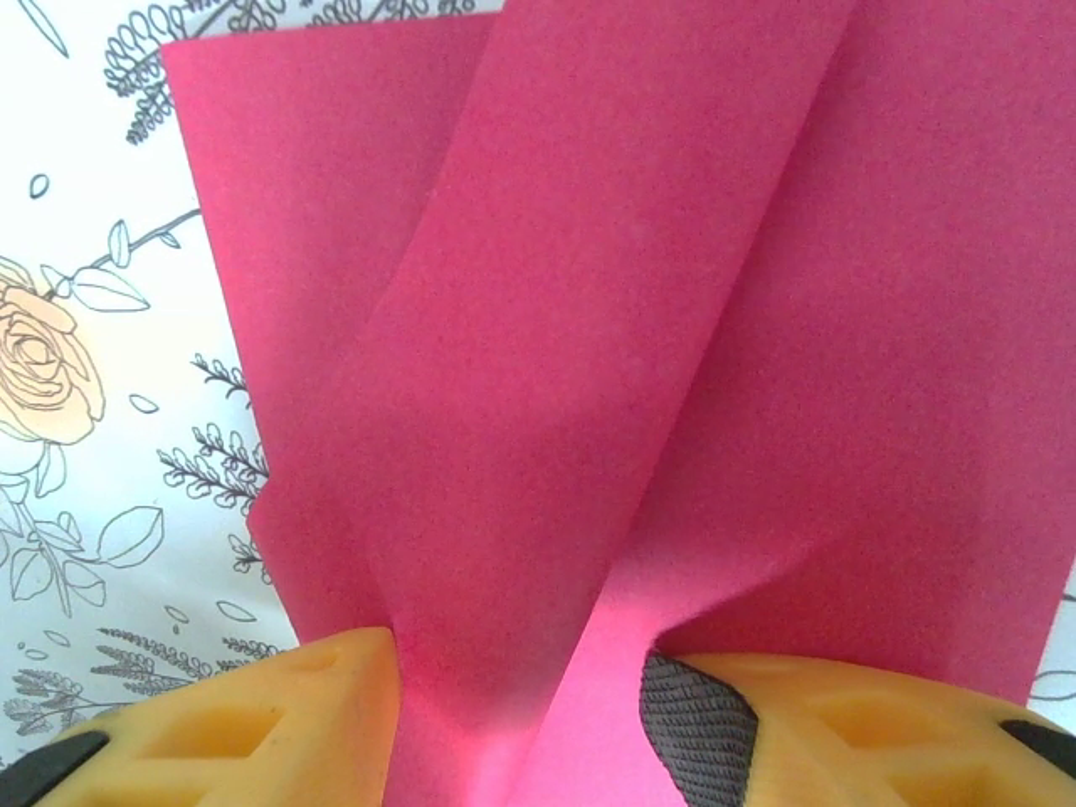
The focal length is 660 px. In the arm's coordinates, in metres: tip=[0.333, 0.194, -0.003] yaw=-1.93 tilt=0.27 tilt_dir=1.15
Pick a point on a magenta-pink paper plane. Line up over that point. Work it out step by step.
Magenta-pink paper plane: at (673, 337)
Spot straight below the gripper: (551, 653)
Offset right in the picture ≈ 0.014 m
Offset up in the picture ≈ 0.050 m
Picture right, in the arm's axes = (cos(yaw), sin(yaw)) = (cos(-1.93), sin(-1.93)) = (-0.352, -0.936)
Picture up, in the arm's axes = (-sin(yaw), cos(yaw)) = (0.936, -0.352)
Move = offset right · picture right + offset up · picture up = 0.014 · (-0.352, -0.936) + 0.050 · (0.936, -0.352) = (0.042, -0.031) m
New position = tip + move = (0.333, 0.194) + (0.042, -0.031) = (0.375, 0.163) m
Distance to move = √(0.042² + (-0.031)²) = 0.052 m
Lined up to begin with (within 0.02 m)? 0.052 ≥ 0.02, so no
